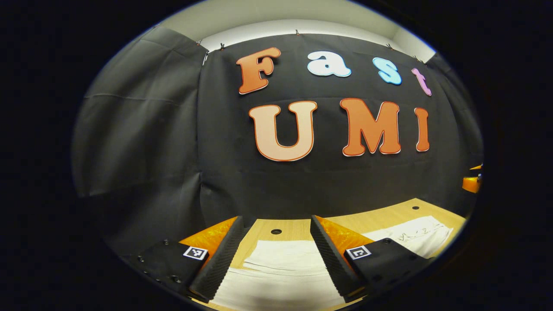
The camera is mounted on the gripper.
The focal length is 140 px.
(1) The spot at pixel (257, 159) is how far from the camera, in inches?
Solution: Depth: 28.1 in.
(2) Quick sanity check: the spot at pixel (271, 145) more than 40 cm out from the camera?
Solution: Yes
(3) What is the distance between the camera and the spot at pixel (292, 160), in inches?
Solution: Its depth is about 27.0 in.
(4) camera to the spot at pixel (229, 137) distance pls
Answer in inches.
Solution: Its depth is about 27.7 in.
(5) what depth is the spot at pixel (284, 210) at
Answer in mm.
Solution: Roughly 714 mm from the viewpoint.
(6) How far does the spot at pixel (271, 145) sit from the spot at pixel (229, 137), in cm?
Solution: 23.5 cm
